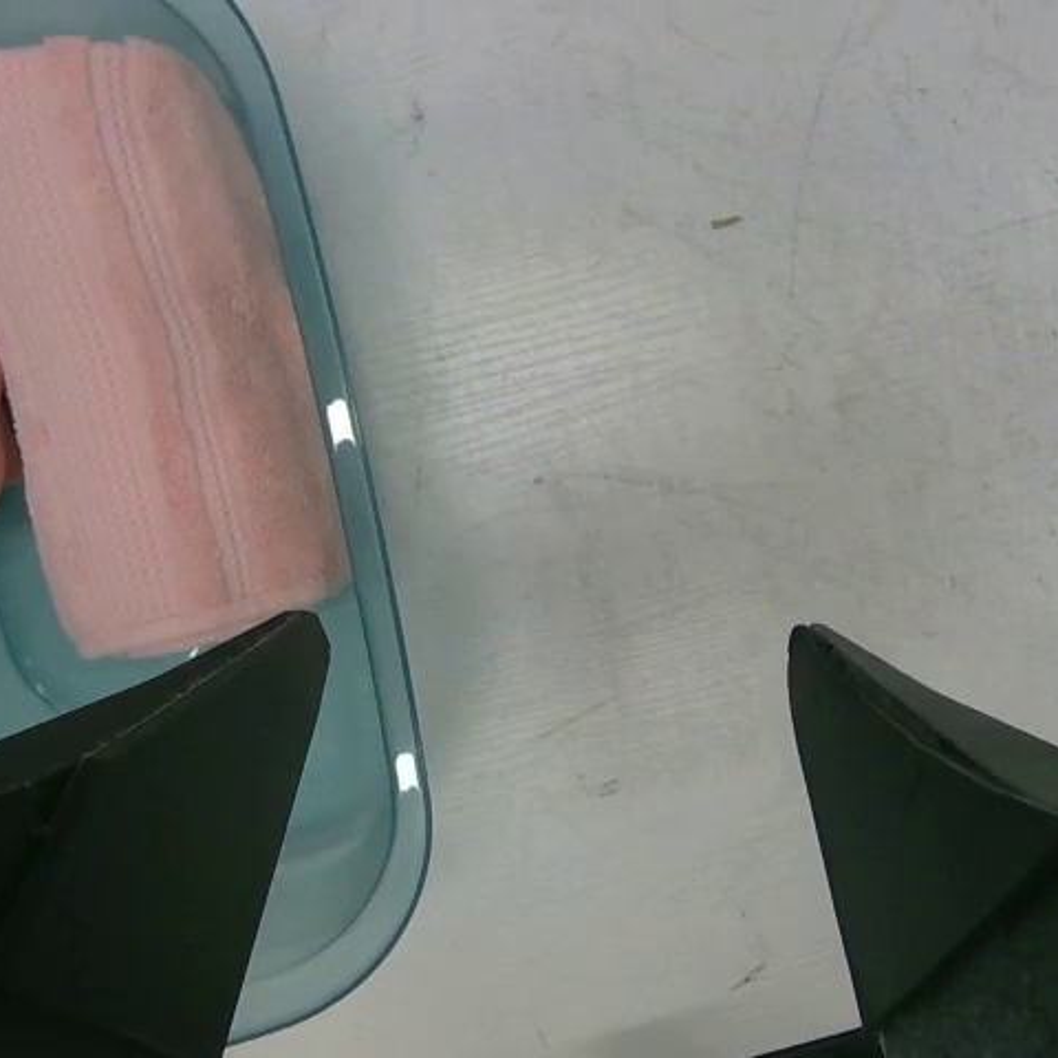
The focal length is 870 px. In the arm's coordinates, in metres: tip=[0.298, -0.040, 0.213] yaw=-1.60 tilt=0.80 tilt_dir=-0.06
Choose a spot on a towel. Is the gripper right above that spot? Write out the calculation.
Towel: pixel (89, 175)
Spot straight below the gripper: (562, 538)
Error right in the picture ≈ -0.138 m
Error up in the picture ≈ 0.114 m
Picture right, in the arm's axes = (cos(yaw), sin(yaw)) = (cos(-1.60), sin(-1.60)) = (-0.029, -1.000)
Picture up, in the arm's axes = (-sin(yaw), cos(yaw)) = (1.000, -0.029)
Move = error right · picture right + error up · picture up = -0.138 · (-0.029, -1.000) + 0.114 · (1.000, -0.029) = (0.118, 0.135) m
Goal = tip + move = (0.298, -0.040) + (0.118, 0.135) = (0.416, 0.095) m
Length of the move = √(0.118² + 0.135²) = 0.179 m
Lined up (within 0.02 m)? 0.179 ≥ 0.02, so no
